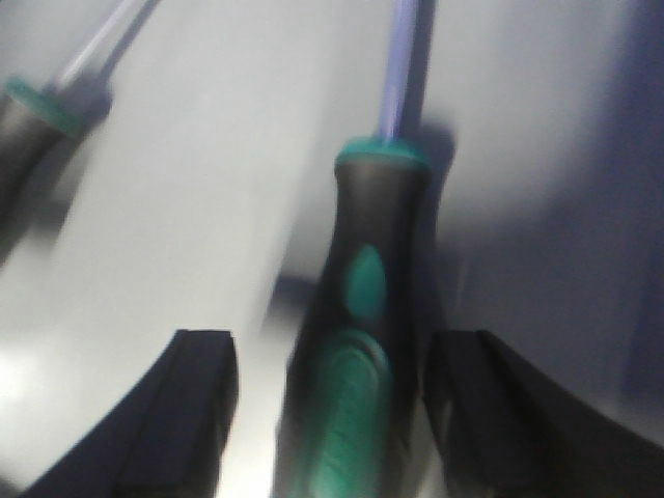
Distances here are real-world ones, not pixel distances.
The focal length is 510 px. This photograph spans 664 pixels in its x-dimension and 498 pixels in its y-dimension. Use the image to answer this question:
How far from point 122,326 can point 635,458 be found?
0.15 m

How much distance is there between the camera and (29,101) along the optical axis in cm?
17.6

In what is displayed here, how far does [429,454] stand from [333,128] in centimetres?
9.9

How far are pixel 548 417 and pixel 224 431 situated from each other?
6.4 centimetres

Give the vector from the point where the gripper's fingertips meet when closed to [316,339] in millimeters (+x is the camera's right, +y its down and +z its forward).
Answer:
(-3, -4, 4)

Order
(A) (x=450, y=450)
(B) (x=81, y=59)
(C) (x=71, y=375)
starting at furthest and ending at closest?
(B) (x=81, y=59) > (C) (x=71, y=375) > (A) (x=450, y=450)

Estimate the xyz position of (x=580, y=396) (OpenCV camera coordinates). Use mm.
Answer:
(65, 43, 135)

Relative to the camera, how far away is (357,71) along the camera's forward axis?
0.16m

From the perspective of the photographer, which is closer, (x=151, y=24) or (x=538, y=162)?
(x=538, y=162)

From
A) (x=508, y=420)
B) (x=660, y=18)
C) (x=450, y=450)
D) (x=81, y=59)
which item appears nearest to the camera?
(x=508, y=420)

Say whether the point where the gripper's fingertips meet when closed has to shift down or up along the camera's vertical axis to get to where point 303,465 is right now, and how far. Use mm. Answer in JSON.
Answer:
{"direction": "down", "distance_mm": 24}

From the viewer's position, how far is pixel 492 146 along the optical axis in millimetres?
146

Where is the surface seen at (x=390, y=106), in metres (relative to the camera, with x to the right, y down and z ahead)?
(0.018, -0.038, 0.156)

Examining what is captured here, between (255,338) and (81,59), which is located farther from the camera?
(81,59)

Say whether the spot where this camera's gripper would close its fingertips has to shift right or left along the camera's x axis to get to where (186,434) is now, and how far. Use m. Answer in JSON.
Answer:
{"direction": "left", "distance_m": 0.024}

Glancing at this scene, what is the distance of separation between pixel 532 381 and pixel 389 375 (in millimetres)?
36

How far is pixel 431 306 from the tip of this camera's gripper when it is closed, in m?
0.04

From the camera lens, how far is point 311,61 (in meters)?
0.17

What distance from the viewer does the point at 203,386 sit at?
0.10m

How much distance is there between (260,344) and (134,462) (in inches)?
3.38

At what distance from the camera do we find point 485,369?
98mm

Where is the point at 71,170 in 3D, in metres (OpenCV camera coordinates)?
(-0.097, -0.023, 0.193)

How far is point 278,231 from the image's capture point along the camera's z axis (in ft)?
0.53

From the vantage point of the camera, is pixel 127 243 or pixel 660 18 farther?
pixel 127 243

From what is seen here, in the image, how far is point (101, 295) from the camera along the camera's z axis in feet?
0.59

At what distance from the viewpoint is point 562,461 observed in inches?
2.86

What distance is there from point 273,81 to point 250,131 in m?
0.02
